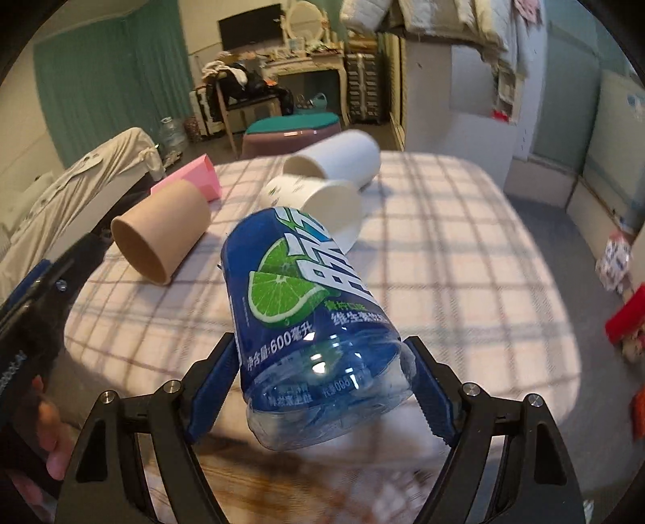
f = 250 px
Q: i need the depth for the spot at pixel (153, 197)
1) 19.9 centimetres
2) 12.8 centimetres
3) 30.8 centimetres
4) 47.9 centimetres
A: 1)
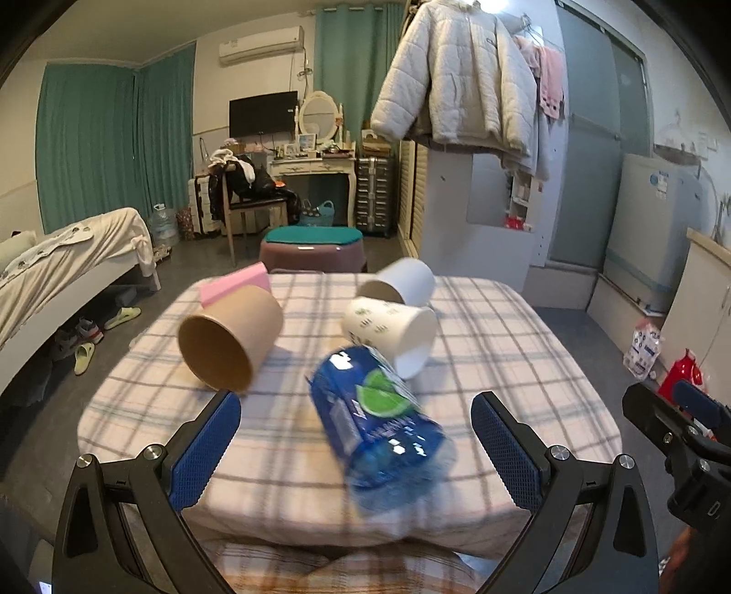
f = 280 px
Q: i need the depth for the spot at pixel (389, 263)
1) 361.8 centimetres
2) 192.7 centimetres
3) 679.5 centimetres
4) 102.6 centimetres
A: 2)
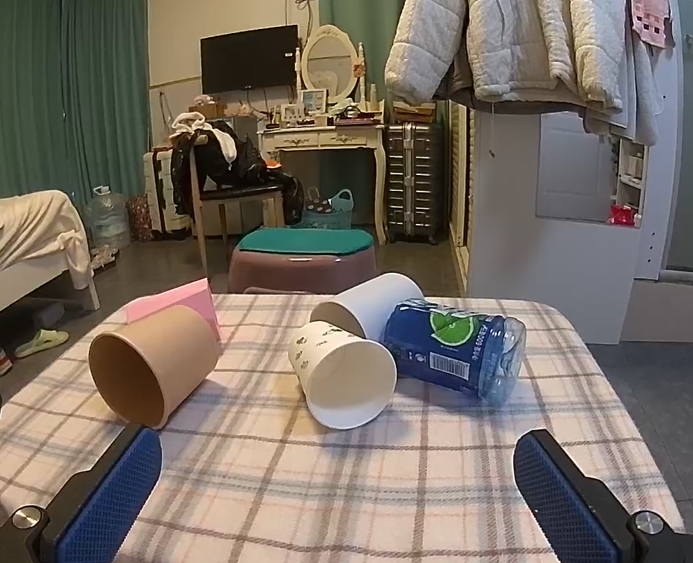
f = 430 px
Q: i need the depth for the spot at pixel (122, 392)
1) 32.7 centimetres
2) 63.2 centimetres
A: 1)
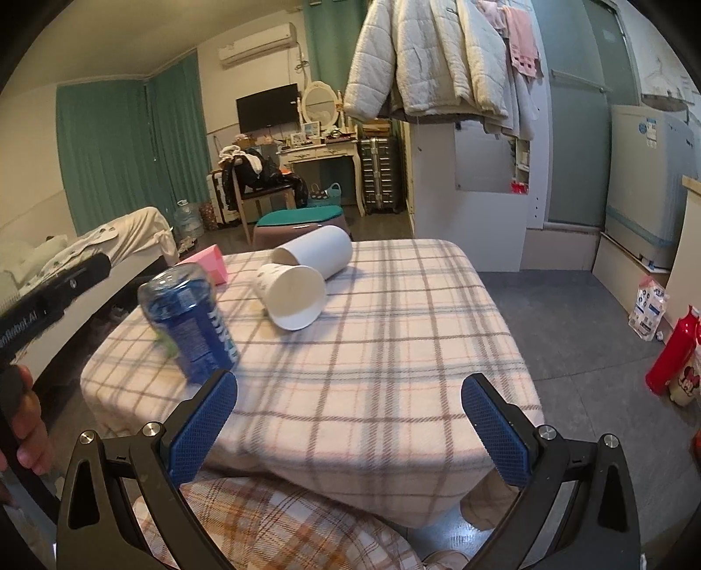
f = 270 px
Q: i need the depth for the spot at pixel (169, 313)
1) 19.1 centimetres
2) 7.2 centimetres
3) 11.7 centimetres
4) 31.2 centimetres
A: 1)
